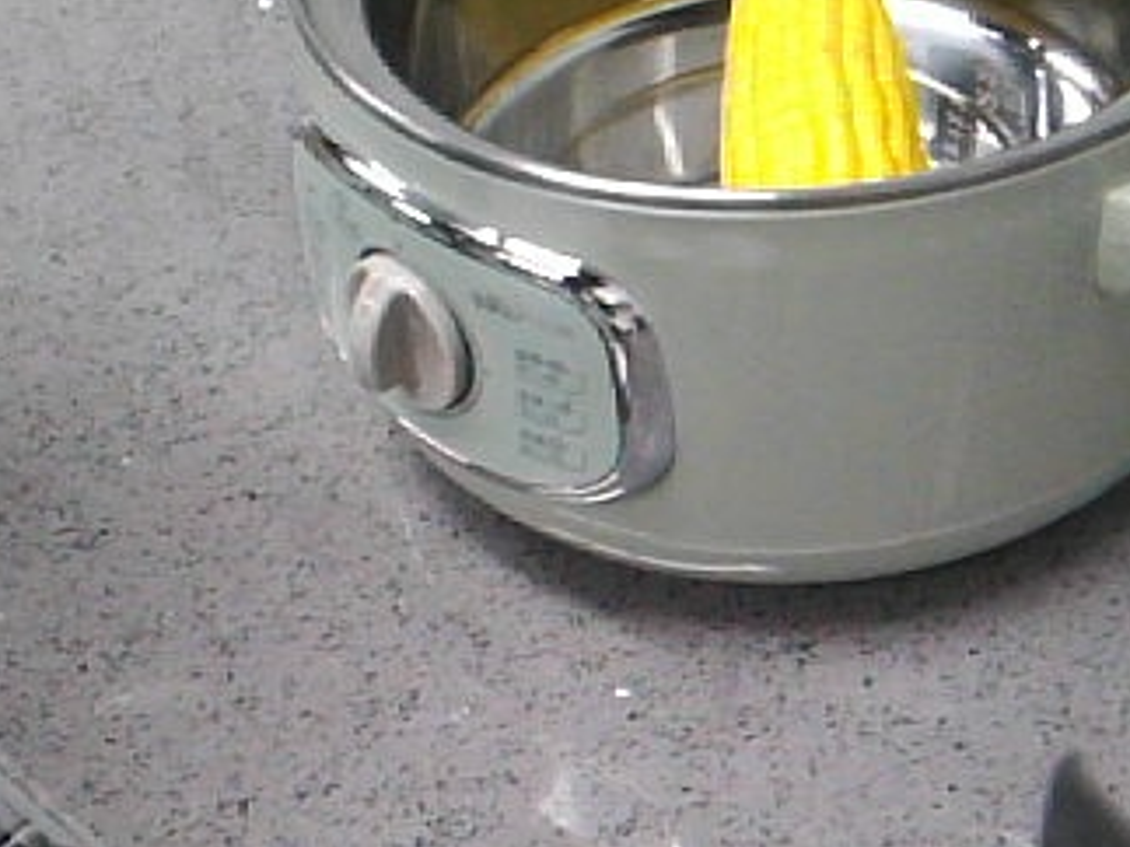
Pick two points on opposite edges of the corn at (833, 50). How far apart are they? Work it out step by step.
Physical size ≈ 4.5 cm
Opposite edges: (729, 50), (904, 50)
Size in pixels = 904 − 729 = 175 px
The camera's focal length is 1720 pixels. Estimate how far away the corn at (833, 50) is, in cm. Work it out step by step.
Depth = focal length × physical size ÷ size in pixels = 1720 × 4.5 ÷ 175 = 44.2 cm
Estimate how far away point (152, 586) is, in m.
0.464
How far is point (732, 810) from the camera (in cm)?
39.7
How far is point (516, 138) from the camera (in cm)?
49.6
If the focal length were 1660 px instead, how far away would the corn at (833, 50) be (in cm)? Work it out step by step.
Depth = focal length × physical size ÷ size in pixels = 1660 × 4.5 ÷ 175 = 42.7 cm
